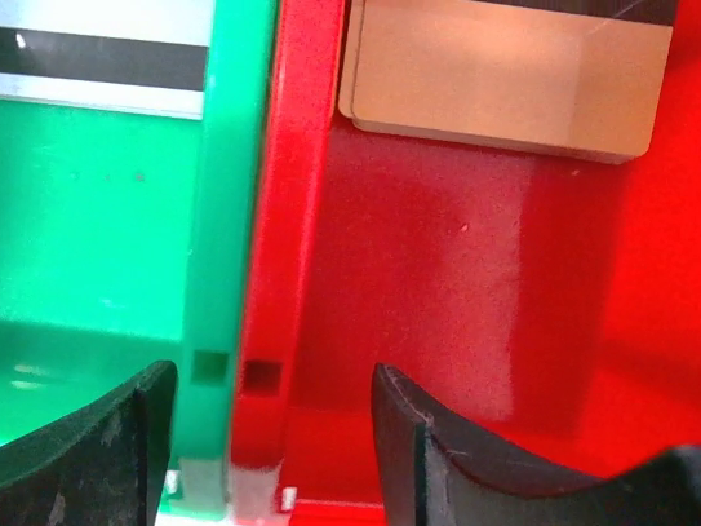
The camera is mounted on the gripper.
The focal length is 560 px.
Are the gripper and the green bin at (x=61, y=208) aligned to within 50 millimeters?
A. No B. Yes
A. No
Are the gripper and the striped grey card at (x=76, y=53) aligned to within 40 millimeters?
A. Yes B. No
B. No
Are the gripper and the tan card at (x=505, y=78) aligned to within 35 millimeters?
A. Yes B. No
B. No
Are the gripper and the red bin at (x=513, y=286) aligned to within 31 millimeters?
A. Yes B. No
B. No
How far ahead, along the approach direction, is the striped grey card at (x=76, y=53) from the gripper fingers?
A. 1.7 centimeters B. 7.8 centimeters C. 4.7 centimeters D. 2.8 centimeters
B. 7.8 centimeters
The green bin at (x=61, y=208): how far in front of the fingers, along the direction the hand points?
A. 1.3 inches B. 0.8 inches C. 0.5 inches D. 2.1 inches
D. 2.1 inches
